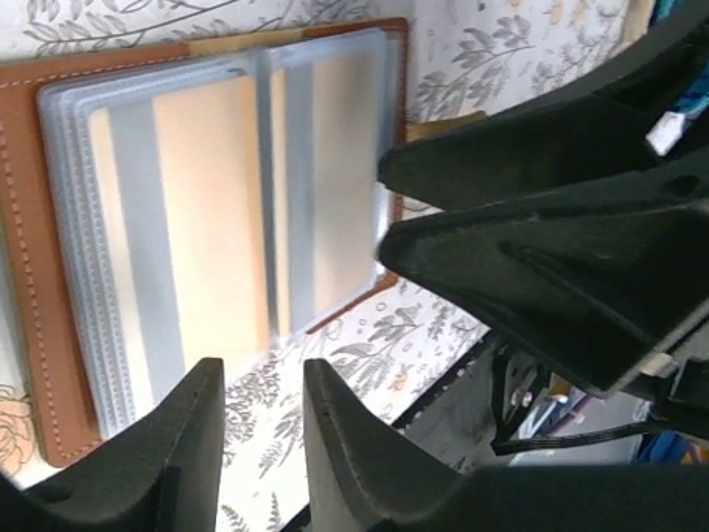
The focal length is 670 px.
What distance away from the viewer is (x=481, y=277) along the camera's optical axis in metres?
0.203

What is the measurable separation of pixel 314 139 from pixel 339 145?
0.043 ft

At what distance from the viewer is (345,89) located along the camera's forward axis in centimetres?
21.5

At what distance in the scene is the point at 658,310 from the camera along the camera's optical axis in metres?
0.196

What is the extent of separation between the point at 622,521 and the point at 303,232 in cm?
18.7

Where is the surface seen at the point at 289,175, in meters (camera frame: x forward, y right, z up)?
(0.204, -0.020, 0.028)

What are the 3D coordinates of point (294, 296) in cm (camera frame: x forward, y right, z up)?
(22.2, -2.1, -1.0)

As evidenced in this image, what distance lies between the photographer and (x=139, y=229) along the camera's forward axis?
0.163 meters

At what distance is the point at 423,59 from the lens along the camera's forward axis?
0.265m

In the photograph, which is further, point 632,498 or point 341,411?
point 341,411

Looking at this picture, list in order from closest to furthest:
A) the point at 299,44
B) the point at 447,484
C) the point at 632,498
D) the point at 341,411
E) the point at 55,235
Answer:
the point at 632,498 < the point at 447,484 < the point at 341,411 < the point at 55,235 < the point at 299,44

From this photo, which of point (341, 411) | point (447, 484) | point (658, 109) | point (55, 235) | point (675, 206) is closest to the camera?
point (447, 484)

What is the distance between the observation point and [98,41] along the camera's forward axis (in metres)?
0.153

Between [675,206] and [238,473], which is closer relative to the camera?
[675,206]

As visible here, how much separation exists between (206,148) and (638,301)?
0.420 ft

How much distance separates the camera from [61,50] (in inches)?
5.75

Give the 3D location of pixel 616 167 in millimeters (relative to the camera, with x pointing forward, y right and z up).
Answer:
(243, 89, 34)

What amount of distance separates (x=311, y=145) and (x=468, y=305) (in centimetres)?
6.9

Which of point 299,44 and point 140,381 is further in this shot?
point 299,44

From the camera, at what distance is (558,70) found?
1.215 ft

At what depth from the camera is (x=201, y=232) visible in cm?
18.0

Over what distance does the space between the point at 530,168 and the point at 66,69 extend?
0.523 feet

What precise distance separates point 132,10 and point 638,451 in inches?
32.08
